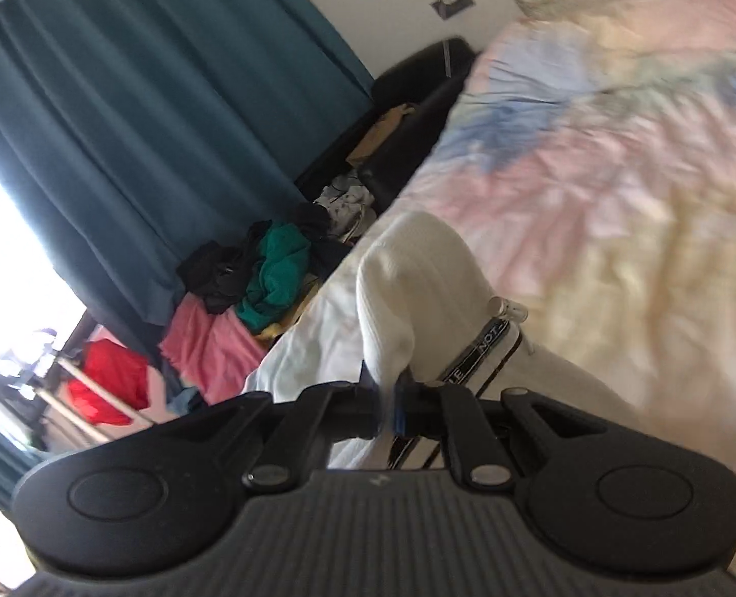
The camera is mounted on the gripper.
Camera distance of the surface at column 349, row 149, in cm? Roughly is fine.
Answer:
It's 155 cm away.
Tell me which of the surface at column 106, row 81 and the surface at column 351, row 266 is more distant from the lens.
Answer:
It would be the surface at column 106, row 81.
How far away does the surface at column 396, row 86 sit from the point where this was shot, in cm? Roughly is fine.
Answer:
144 cm.
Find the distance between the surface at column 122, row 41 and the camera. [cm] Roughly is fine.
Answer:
The camera is 102 cm from the surface at column 122, row 41.
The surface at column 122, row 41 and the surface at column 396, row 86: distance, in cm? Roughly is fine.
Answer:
Approximately 121 cm.
